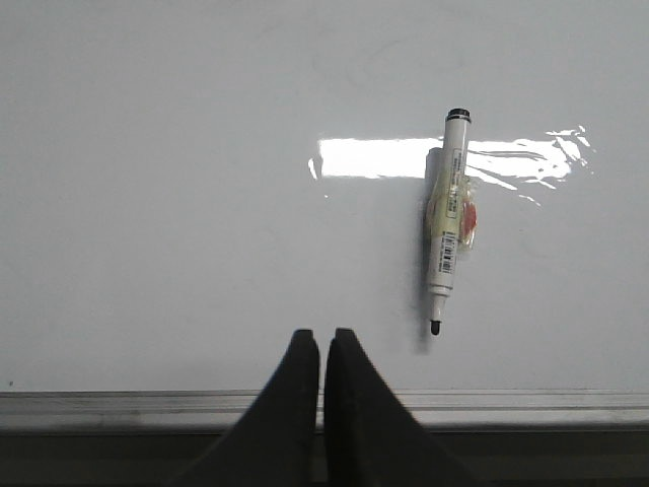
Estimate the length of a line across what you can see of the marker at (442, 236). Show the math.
True size ≈ 13.2 cm
Edge pixels: (434, 334), (453, 108)
Size in pixels = √((453 − 434)² + (334 − 108)²) = 227 px
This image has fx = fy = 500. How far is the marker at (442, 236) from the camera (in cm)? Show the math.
Distance = focal length × true size / size in pixels = 500 × 13.2 / 227 = 29.1 cm
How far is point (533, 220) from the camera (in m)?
0.316
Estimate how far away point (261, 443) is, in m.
0.070
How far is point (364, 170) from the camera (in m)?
0.314
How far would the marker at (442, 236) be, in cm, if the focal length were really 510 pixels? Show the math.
Distance = focal length × true size / size in pixels = 510 × 13.2 / 227 = 29.7 cm
